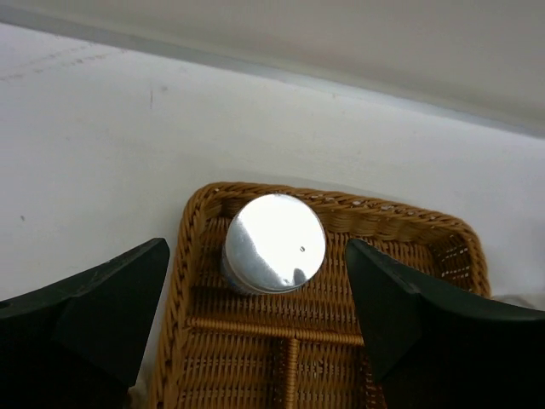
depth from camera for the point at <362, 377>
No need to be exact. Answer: The photo places the point at <362, 377> at a depth of 316 mm.
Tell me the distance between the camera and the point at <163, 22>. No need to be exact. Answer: From the lens, the point at <163, 22> is about 395 mm away.
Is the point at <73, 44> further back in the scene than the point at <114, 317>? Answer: yes
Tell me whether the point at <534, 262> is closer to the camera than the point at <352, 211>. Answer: no
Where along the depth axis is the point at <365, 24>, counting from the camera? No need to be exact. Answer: The scene depth at the point at <365, 24> is 360 mm.
